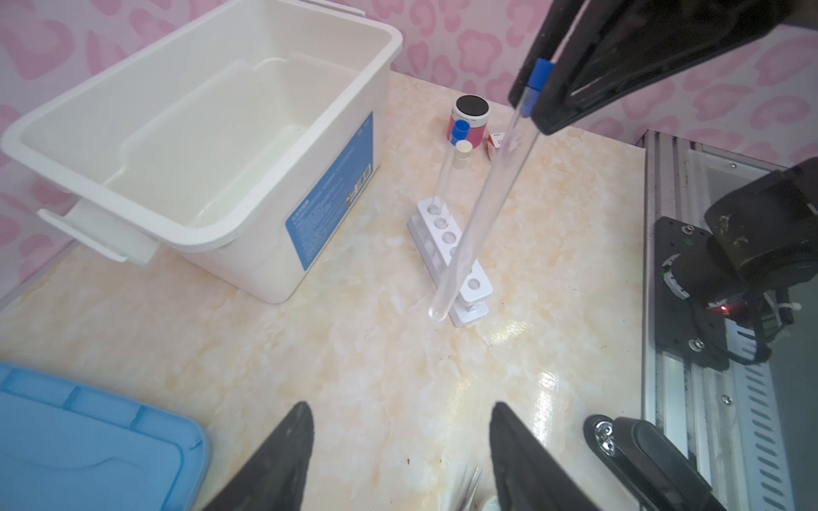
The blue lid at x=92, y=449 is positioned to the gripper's left.
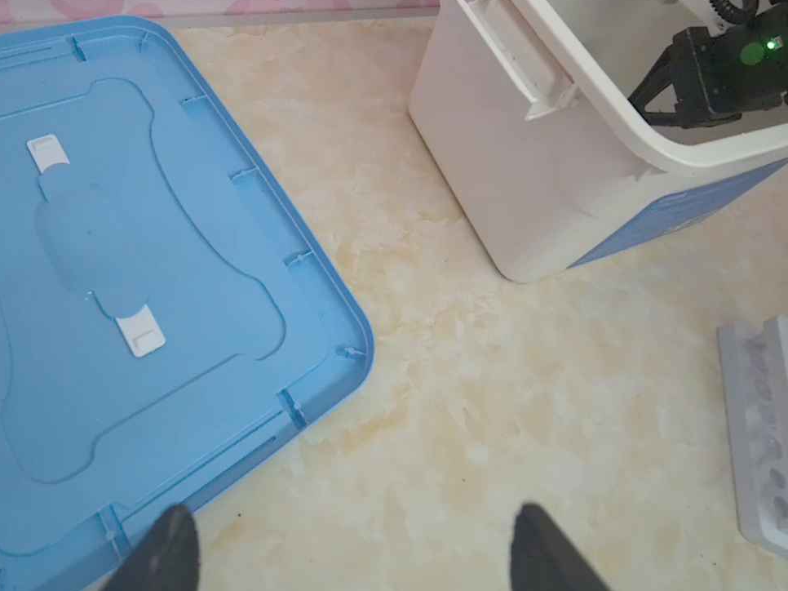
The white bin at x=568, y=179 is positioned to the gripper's right.
